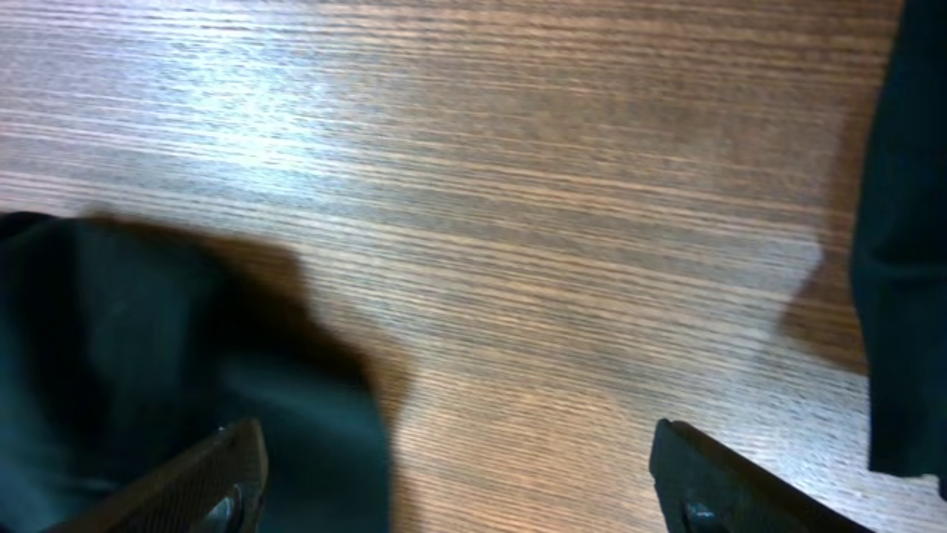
**Question:** State the lateral offset of the dark cloth seen at 898,253 with respect to the gripper tips. Answer in millimetres. Leave out the unit. Use signs: + is right.
**Answer:** +109

**Question:** The dark cloth seen at 898,253 — how far ahead of the fingertips along the approach axis? Answer in millimetres. Leave out the unit.
**Answer:** 39

**Question:** Would the jaws have to travel up or down in the wrist-cam image to be aimed directly at the dark cloth seen at 898,253?
**Answer:** up

